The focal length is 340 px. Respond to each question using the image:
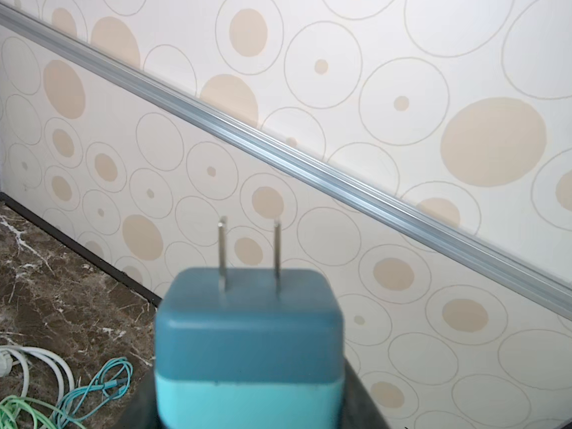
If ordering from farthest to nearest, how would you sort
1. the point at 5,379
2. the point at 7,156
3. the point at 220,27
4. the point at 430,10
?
the point at 7,156 → the point at 5,379 → the point at 220,27 → the point at 430,10

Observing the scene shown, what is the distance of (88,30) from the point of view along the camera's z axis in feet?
1.687

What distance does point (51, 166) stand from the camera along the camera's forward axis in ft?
2.258

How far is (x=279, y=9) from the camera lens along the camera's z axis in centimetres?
42.2

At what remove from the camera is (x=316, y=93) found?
45.8 cm

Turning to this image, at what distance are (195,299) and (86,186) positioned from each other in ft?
2.427

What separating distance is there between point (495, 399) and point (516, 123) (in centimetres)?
41.5

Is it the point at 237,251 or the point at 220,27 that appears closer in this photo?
the point at 220,27

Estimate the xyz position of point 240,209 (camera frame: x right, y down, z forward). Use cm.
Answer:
(-8.3, -1.0, 59.0)

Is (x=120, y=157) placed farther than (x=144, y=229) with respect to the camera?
No

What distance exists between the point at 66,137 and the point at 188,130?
303mm

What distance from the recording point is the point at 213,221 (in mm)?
621

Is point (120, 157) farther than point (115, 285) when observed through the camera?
No

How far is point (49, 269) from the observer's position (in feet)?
2.171

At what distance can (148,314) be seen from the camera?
0.686m

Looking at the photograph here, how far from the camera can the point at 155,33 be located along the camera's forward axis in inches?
19.02

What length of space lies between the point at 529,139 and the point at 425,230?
151mm

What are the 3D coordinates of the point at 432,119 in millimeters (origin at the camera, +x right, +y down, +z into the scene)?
(180, -113, 433)

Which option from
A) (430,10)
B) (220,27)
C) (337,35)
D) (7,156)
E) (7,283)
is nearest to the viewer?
(430,10)

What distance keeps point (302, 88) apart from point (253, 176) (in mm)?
160

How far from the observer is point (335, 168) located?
0.488 meters

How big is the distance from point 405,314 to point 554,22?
40.6 centimetres

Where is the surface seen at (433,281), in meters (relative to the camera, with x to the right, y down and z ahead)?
(0.215, 0.090, 0.536)
